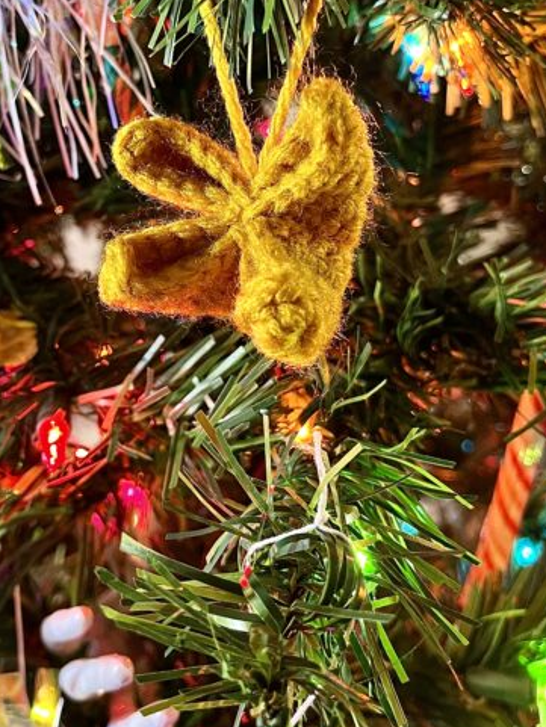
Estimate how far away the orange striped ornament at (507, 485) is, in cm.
46.2
